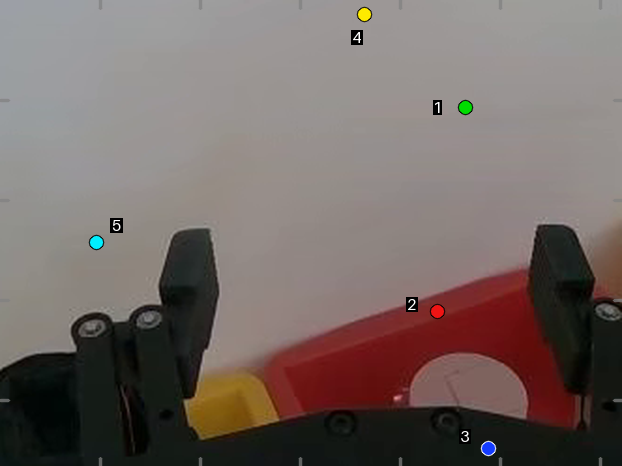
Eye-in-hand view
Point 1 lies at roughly 336mm from the camera.
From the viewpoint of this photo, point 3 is 110mm away.
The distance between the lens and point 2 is 375mm.
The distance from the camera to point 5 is 287mm.
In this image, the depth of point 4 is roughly 290mm.
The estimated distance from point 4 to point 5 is 138mm.
